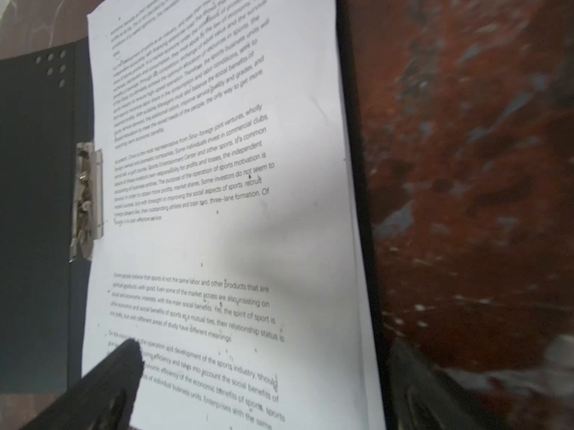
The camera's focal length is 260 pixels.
**Question:** How far apart sideways are the gripper tips and the metal clip near 87,197, and in what direction, in inches?
**Answer:** Left: 5.6 in.

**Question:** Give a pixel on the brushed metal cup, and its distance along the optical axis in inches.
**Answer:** Not visible.

